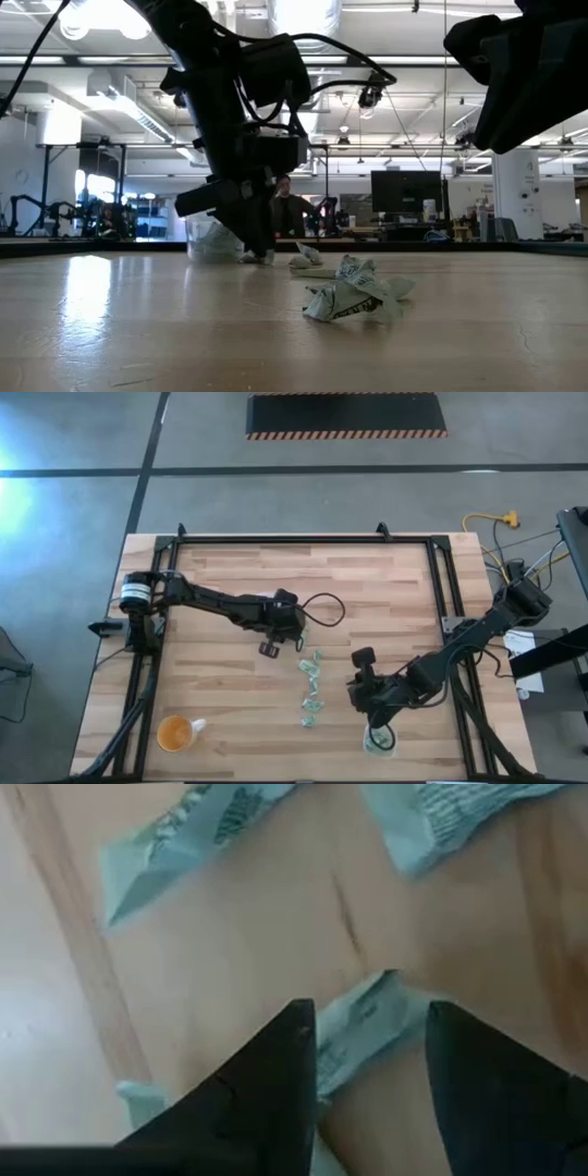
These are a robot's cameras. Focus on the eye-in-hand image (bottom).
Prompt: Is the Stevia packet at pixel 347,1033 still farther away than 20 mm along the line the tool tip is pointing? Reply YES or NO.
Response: NO

